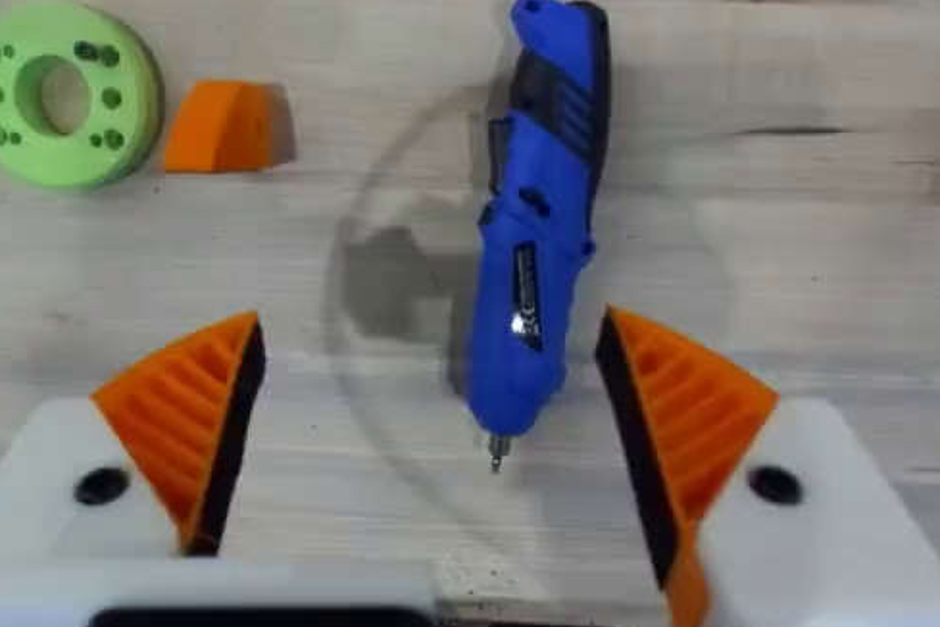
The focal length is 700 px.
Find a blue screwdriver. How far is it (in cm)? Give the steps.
Location: (550, 133)
Endpoints: (516, 435), (561, 3)
Size in pixels = √((561 - 516)² + (435 - 3)²) = 434 px
Physical size ≈ 19.7 cm
Depth = focal length · physical size / size in pixels = 700 · 19.7 / 434 = 31.8 cm
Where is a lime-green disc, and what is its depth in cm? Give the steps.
Location: (41, 31)
Endpoints: (63, 2), (63, 185)
Size in pixels = 185 - 2 = 183 px
Physical size ≈ 8.5 cm
Depth = focal length · physical size / size in pixels = 700 · 8.5 / 183 = 32.5 cm
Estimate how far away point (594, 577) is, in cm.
39.4
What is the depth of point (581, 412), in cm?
37.5
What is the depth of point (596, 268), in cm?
35.9
